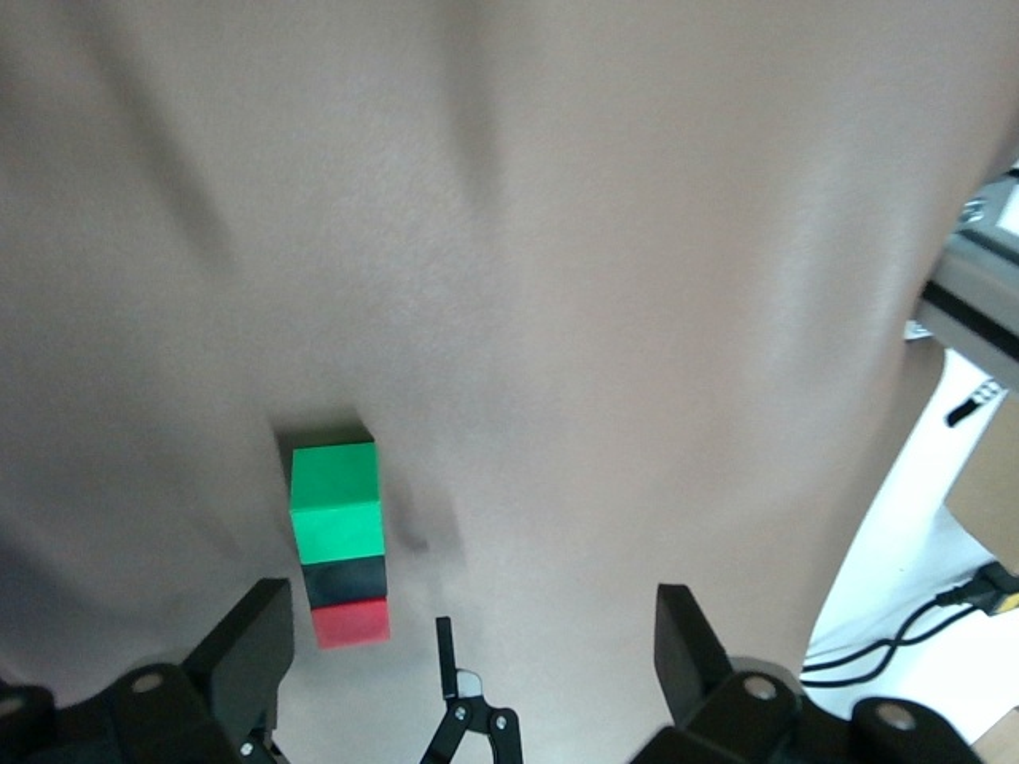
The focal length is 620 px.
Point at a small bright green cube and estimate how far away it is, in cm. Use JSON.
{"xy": [335, 478], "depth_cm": 23.8}
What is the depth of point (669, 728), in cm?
8.7
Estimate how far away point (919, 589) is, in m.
0.499
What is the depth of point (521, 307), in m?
0.239
